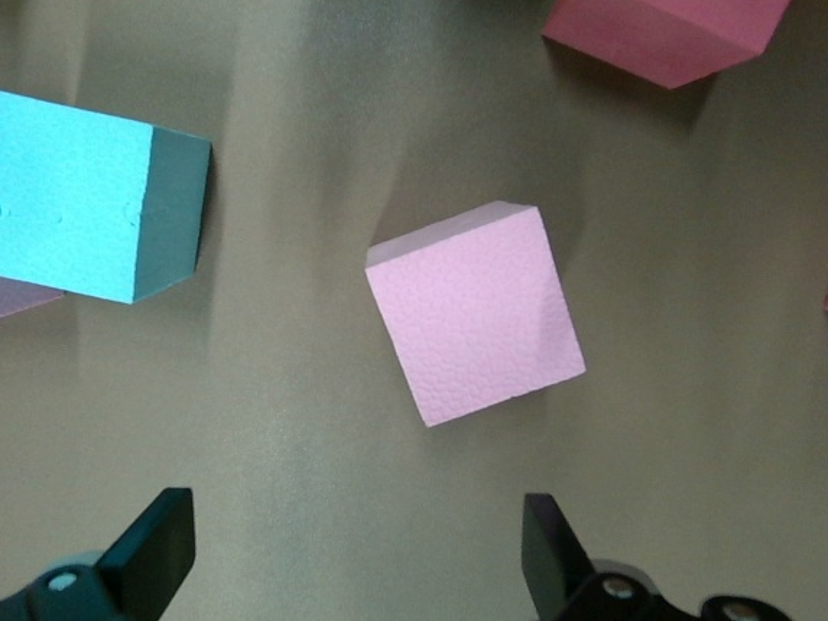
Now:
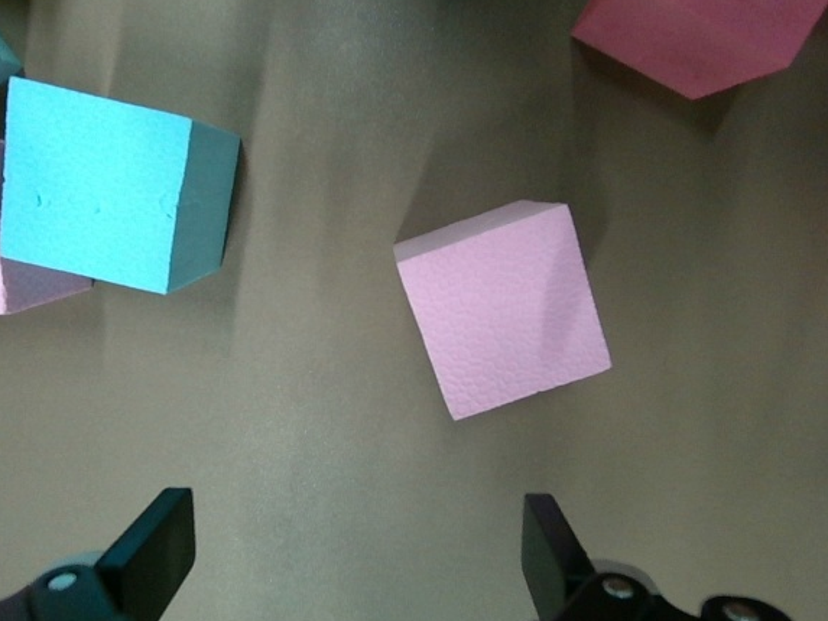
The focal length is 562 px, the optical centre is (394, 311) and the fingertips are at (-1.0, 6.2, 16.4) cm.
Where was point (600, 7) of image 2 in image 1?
[567, 6]
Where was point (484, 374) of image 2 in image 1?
[457, 380]
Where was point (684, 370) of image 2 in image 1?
[667, 369]
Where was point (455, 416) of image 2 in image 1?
[429, 423]
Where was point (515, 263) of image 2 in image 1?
[485, 267]
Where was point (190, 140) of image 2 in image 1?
[151, 147]
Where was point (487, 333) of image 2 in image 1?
[458, 339]
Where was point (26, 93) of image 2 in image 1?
out of view
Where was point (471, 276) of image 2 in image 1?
[441, 281]
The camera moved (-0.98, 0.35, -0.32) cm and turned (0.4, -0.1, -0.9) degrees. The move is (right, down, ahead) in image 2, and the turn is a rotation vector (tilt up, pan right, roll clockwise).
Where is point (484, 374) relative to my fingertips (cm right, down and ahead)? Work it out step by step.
In image 1: (457, 380)
Lens distortion: small
Without the rotation = (457, 380) rotated by (-0.4, 0.1, 0.9) degrees = (457, 385)
Shift in x = 457 - 484 = -27 px
Pixels from centre = 457 - 394 = 63 px
Depth = (focal length × move right - pixels from centre × move ahead) / shift = (562 × (-0.98) - 63 × (-0.32)) / (-27) = (-550.76 - (-20.16)) / (-27) = -530.6 / (-27) = 19.7 cm
Right of the camera = (x - centre x) × depth / focal length = (484 - 394) × 19.7 / 562 = 3.2 cm
Down from the camera = (y - centre y) × depth / focal length = (374 - 311) × 19.7 / 562 = 2.2 cm
From the fingertips = (right, down, depth) - fingertips = (3.2, 2.2, 19.7) - (-1.0, 6.2, 16.4) = (4.2, -4.0, 3.3) cm
Between the fingers? no
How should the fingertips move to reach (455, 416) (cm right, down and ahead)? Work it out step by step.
In image 1: (429, 423)
Lens distortion: small
Without the rotation = (429, 423) rotated by (-0.4, 0.1, 0.9) degrees = (428, 428)
Shift in x = 428 - 455 = -27 px
Pixels from centre = 428 - 394 = 34 px
Depth = (focal length × move right - pixels from centre × move ahead) / shift = (562 × (-0.98) - 34 × (-0.32)) / (-27) = (-550.76 - (-10.88)) / (-27) = -539.88 / (-27) = 20.0 cm
Right of the camera = (x - centre x) × depth / focal length = (455 - 394) × 20.0 / 562 = 2.2 cm
Down from the camera = (y - centre y) × depth / focal length = (416 - 311) × 20.0 / 562 = 3.7 cm
From the fingertips = (right, down, depth) - fingertips = (2.2, 3.7, 20.0) - (-1.0, 6.2, 16.4) = (3.2, -2.5, 3.6) cm
Between the fingers? no
